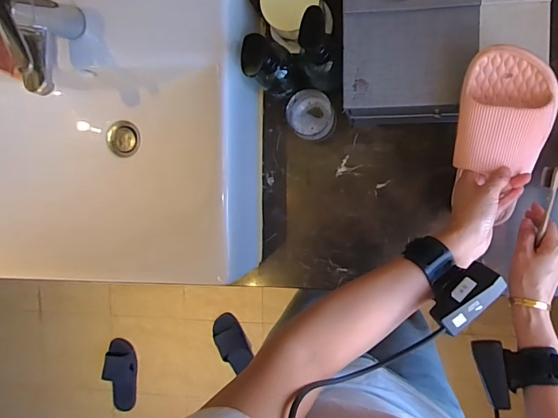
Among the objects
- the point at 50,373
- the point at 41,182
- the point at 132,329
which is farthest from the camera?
the point at 50,373

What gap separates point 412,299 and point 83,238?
79.6cm

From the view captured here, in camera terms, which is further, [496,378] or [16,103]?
[16,103]

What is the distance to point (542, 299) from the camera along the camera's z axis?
0.391m

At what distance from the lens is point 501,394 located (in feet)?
1.271

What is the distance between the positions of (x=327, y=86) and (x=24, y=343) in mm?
1642

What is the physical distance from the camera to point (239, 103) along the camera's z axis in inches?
22.59

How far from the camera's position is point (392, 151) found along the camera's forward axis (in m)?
0.612

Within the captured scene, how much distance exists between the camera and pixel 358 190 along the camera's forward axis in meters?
0.631

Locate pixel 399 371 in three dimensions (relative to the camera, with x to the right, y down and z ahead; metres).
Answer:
(0.178, 0.238, 0.548)

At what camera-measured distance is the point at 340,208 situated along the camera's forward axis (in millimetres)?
638

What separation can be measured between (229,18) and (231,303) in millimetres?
1033

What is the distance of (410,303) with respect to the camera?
0.359m

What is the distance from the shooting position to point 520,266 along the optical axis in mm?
406

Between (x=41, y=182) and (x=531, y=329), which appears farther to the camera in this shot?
(x=41, y=182)

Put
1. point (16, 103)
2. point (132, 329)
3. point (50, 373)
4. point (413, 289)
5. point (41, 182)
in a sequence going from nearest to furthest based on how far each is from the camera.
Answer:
point (413, 289)
point (16, 103)
point (41, 182)
point (132, 329)
point (50, 373)

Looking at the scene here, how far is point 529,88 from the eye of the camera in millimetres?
406

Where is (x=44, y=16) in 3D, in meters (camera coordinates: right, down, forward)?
(-0.292, -0.245, 0.539)

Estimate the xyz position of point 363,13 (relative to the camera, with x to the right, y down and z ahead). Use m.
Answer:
(0.108, -0.244, 0.474)

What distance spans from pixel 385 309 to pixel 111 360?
1443 mm

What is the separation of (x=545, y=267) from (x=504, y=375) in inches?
4.99

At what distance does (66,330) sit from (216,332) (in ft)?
1.985
